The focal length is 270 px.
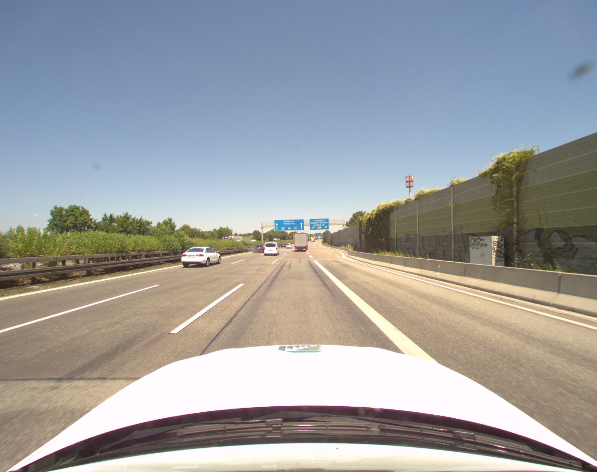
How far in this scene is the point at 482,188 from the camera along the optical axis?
1192cm

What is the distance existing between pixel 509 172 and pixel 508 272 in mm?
4265

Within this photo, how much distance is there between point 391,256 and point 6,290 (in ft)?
60.8

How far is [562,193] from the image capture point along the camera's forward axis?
8.38m

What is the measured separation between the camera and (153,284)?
1080 cm

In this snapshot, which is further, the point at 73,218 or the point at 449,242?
the point at 73,218

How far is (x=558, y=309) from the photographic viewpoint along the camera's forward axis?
607 centimetres

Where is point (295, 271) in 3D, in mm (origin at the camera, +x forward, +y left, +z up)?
(15815, 210, -2103)

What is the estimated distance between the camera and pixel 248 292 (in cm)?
860

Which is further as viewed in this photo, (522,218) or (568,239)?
(522,218)

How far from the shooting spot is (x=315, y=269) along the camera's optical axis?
17.2 meters

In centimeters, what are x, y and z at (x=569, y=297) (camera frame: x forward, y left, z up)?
(619, -632, -142)

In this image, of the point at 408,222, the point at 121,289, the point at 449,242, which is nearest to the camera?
the point at 121,289

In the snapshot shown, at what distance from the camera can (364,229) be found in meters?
28.0

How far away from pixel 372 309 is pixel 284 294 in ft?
9.79

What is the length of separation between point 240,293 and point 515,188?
1077 cm

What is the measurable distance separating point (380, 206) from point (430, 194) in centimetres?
782

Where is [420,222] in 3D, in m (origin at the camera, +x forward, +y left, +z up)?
(17.77, -8.15, 0.88)

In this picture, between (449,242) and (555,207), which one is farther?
(449,242)

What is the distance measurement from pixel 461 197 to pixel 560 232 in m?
5.27

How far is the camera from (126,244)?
15653mm

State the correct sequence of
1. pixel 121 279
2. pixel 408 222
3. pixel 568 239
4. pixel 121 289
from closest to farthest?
pixel 568 239, pixel 121 289, pixel 121 279, pixel 408 222

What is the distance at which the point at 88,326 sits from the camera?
501cm
